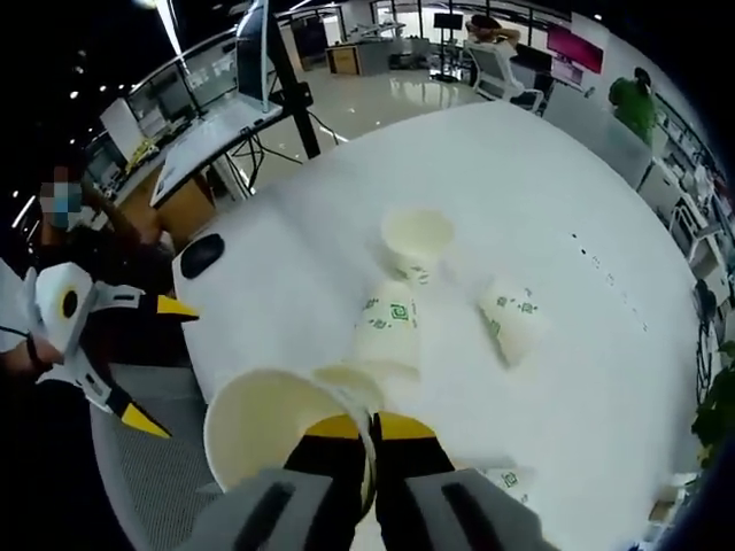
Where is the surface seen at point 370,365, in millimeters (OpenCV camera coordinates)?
(1, 61, 196)

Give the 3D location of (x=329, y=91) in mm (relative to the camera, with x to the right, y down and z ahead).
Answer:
(-614, -3092, 2666)

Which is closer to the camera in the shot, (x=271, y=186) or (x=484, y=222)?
(x=484, y=222)

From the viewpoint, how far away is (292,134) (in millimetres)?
1982

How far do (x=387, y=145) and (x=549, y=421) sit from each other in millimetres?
560

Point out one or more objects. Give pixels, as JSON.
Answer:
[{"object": "grey mesh chair", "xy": [149, 482]}]

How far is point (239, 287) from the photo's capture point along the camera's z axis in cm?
32.0

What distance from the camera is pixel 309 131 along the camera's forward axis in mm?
456

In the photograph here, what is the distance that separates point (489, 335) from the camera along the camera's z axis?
0.252 metres

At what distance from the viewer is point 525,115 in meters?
0.533

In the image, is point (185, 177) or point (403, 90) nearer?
point (185, 177)

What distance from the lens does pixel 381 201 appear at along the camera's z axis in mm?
361

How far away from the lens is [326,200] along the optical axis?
37.8 centimetres

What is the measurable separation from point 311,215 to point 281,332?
7.65 inches

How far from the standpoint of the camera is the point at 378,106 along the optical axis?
83.70 inches

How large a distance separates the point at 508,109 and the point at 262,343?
98.2 centimetres

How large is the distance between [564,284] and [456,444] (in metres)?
0.266

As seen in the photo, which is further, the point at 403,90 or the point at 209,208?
the point at 403,90
